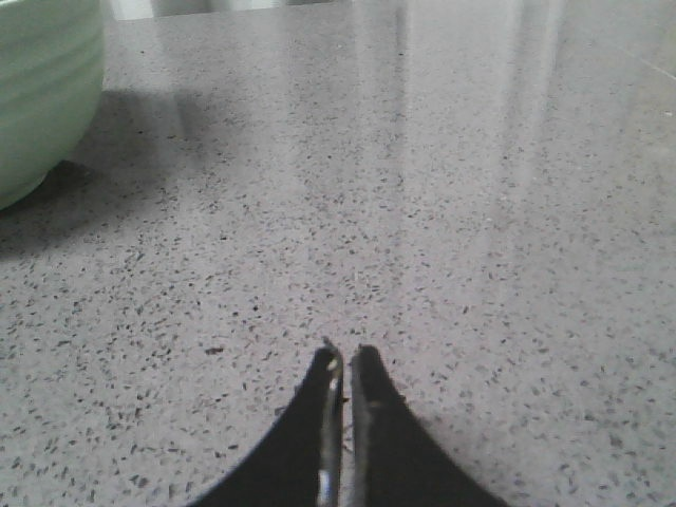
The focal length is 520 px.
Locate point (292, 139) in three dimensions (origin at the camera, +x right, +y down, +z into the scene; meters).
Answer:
(-0.029, -0.060, 0.303)

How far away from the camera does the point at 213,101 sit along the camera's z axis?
0.36 metres

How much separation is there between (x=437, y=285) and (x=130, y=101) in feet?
0.90

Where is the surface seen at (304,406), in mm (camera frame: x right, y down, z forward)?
(-6, 28, 88)

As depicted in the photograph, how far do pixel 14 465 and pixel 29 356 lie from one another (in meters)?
0.04

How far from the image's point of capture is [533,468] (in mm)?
136

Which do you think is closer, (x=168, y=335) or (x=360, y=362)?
(x=360, y=362)

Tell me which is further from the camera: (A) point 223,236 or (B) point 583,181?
(B) point 583,181

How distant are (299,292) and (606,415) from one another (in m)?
0.11

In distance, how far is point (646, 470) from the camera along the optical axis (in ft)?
0.44

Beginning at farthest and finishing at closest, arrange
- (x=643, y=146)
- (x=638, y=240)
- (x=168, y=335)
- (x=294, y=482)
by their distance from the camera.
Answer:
1. (x=643, y=146)
2. (x=638, y=240)
3. (x=168, y=335)
4. (x=294, y=482)

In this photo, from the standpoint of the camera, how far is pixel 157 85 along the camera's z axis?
0.39m

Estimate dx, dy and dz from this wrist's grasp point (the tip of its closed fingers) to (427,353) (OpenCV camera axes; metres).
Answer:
(0.027, 0.004, 0.052)

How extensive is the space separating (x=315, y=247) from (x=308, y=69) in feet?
0.75

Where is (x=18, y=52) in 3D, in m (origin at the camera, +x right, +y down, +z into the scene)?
(-0.120, -0.070, 0.192)

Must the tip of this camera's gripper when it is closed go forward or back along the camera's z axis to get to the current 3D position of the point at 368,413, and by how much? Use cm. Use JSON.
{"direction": "back", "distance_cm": 3.2}

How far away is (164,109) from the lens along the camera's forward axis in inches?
13.79

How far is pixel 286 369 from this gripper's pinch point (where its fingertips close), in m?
0.05

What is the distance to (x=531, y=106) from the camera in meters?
0.32

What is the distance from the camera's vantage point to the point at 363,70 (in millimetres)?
393

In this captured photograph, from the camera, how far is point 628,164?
260 mm

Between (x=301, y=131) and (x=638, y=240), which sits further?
(x=301, y=131)

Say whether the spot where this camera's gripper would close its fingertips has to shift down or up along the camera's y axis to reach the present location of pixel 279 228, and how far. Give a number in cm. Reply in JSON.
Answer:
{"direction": "up", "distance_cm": 3.8}

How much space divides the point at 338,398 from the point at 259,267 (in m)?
0.12

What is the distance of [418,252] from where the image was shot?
21.2 cm

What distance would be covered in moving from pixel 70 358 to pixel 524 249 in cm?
17.2

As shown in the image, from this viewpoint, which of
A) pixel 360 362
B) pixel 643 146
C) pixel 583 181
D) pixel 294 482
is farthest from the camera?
pixel 643 146
